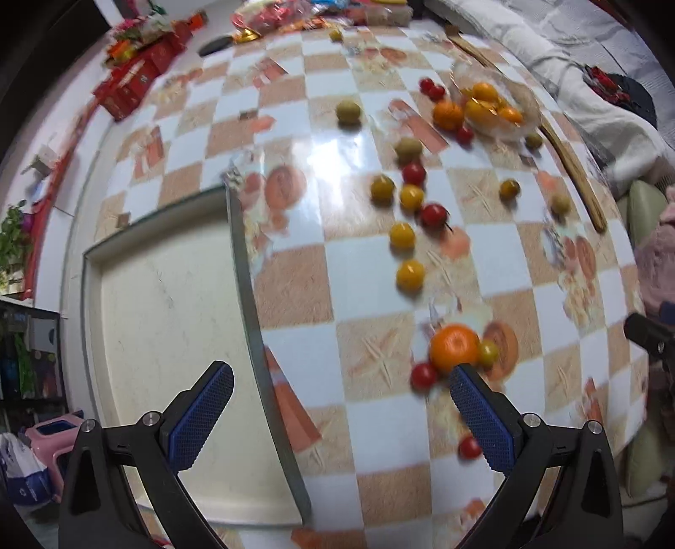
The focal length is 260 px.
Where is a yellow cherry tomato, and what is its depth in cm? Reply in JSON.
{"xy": [411, 195], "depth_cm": 20.3}
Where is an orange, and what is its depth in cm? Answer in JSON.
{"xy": [453, 346], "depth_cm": 16.6}
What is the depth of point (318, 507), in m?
0.169
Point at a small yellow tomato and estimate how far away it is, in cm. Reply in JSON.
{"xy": [401, 235], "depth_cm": 19.6}
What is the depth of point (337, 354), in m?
0.196
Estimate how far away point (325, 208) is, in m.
0.221
